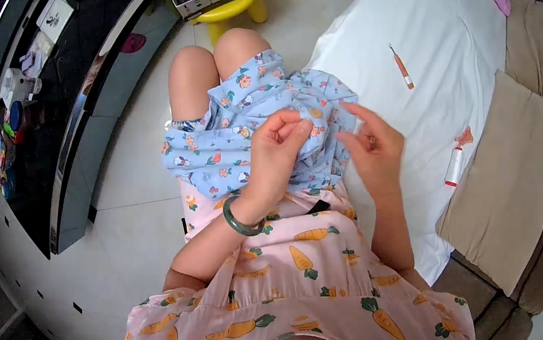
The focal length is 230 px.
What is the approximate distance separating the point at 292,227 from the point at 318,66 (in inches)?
14.02

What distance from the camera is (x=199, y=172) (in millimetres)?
393

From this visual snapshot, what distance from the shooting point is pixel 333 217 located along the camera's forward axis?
38.2 cm

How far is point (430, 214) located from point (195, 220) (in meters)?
0.64

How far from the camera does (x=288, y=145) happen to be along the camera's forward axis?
27.5 centimetres

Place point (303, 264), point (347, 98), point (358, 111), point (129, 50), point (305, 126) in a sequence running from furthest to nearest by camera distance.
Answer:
point (129, 50), point (347, 98), point (303, 264), point (305, 126), point (358, 111)

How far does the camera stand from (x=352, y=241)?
328mm

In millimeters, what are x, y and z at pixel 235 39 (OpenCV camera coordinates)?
(-69, -238, 362)

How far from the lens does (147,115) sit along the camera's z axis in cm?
80.3

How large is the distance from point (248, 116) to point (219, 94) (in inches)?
2.70

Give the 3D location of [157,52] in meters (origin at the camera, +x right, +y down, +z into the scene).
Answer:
(-0.461, -0.457, 0.731)

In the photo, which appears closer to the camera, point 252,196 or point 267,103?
point 252,196

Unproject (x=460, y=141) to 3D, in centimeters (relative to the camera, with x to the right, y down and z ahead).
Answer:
(58.0, -8.0, 51.0)

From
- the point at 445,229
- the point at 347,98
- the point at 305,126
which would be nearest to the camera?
the point at 305,126

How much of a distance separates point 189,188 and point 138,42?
2.670ft

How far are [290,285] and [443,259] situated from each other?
27.31 inches

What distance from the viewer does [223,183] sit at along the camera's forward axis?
0.39 metres

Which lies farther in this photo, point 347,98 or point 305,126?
point 347,98

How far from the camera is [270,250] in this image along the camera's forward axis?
1.164 feet

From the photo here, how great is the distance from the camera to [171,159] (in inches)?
14.08

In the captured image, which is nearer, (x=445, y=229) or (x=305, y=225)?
(x=305, y=225)

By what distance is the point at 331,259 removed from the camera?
11.96 inches

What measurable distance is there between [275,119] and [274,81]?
0.414 feet
